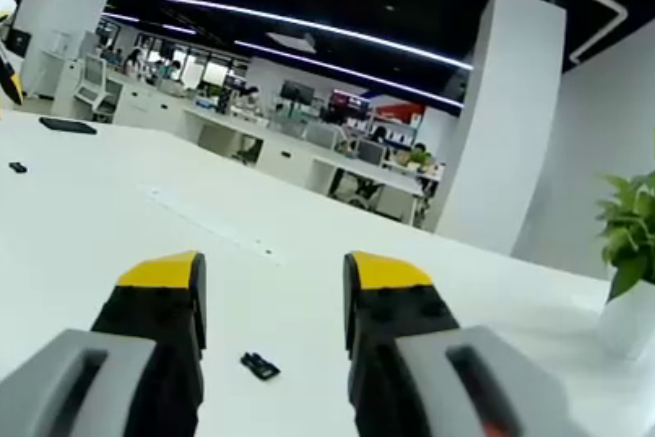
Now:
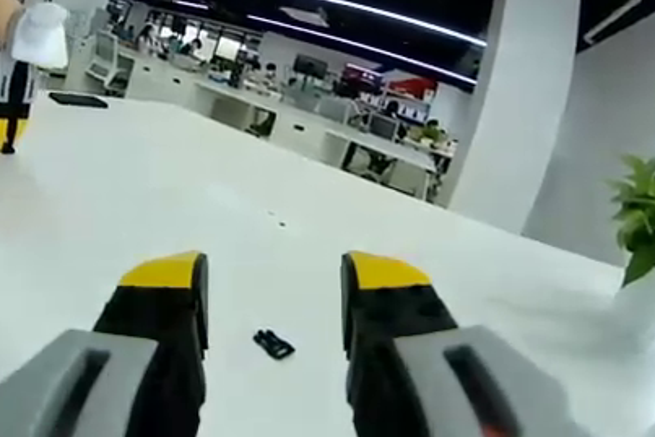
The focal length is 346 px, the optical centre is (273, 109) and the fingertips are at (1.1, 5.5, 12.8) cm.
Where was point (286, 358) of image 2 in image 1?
[272, 379]
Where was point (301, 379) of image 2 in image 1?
[289, 397]
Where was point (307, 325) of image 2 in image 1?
[296, 347]
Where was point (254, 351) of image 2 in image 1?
[241, 372]
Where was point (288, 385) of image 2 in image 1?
[276, 403]
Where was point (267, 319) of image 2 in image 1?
[254, 342]
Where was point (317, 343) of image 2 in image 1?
[304, 364]
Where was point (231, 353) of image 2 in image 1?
[222, 371]
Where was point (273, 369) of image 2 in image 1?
[261, 388]
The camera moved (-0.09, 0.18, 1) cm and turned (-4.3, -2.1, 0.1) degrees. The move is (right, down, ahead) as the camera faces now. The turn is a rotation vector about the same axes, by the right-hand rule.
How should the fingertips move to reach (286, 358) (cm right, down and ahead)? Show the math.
Match in image 1: (272, 379)
Lens distortion: too large to triangulate
Depth by eye ≈ 22.1 cm
Right of the camera ≈ 1.0 cm
Down from the camera ≈ 19.7 cm
From the fingertips = (right, down, depth) - fingertips = (1.0, 19.7, 22.1) - (1.1, 5.5, 12.8) = (-0.1, 14.2, 9.3) cm
Between the fingers? no
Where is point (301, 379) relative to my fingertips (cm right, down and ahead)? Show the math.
Match in image 1: (289, 397)
Lens distortion: too large to triangulate
Depth by eye ≈ 20.0 cm
Right of the camera ≈ 2.1 cm
Down from the camera ≈ 20.3 cm
From the fingertips = (right, down, depth) - fingertips = (2.1, 20.3, 20.0) - (1.1, 5.5, 12.8) = (1.0, 14.8, 7.2) cm
Between the fingers? no
